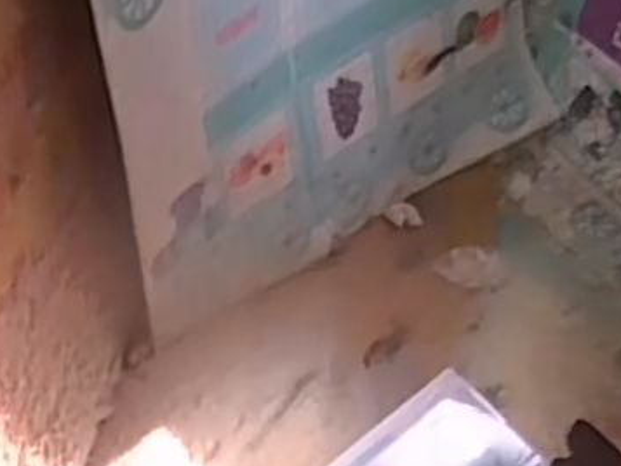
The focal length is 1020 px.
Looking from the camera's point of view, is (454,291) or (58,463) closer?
(58,463)

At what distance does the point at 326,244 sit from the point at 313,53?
150 millimetres

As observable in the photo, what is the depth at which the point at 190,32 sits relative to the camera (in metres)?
0.568

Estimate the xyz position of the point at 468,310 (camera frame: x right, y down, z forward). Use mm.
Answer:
(114, 56, 728)

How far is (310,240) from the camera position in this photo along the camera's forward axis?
29.11 inches

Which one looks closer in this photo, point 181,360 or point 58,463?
point 58,463

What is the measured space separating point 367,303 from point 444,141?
0.496 ft

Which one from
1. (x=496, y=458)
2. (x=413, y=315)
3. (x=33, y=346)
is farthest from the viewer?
(x=413, y=315)

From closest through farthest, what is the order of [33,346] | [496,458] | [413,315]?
[33,346]
[496,458]
[413,315]

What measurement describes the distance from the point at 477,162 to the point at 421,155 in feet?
0.166

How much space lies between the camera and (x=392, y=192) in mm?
778

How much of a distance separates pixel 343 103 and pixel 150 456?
0.271 m

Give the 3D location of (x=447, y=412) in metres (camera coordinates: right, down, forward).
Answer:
(0.092, 0.121, 0.679)

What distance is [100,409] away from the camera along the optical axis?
67.0 cm

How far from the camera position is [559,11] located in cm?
77.1

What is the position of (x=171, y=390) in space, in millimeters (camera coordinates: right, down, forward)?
(-93, 106, 690)

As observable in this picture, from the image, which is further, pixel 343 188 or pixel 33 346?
pixel 343 188

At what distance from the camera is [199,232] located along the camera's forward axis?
0.665 metres

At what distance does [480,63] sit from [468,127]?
2.01 inches

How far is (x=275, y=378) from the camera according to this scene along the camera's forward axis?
2.282ft

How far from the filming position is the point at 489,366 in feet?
2.312

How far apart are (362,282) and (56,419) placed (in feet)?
0.783

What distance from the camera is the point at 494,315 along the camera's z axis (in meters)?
0.727
